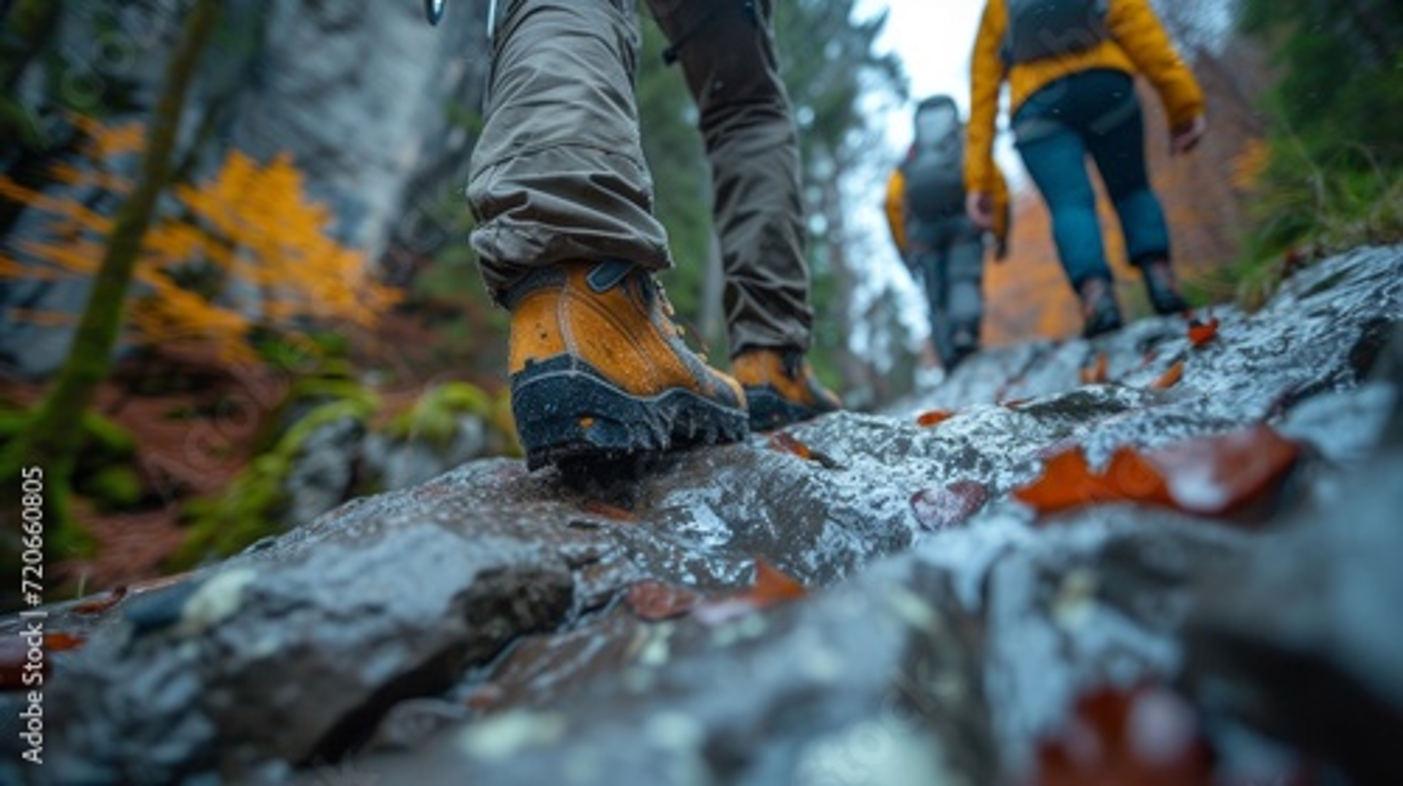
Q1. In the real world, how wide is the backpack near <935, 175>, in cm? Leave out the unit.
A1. 34.7

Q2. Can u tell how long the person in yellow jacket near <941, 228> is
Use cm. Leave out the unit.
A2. 147.1

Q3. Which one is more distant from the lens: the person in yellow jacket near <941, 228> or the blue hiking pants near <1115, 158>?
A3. person in yellow jacket

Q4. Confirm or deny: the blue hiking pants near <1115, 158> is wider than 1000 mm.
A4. nope

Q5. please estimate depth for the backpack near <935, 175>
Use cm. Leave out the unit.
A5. 414.3

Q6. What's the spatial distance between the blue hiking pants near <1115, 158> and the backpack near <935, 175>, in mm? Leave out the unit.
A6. 1277

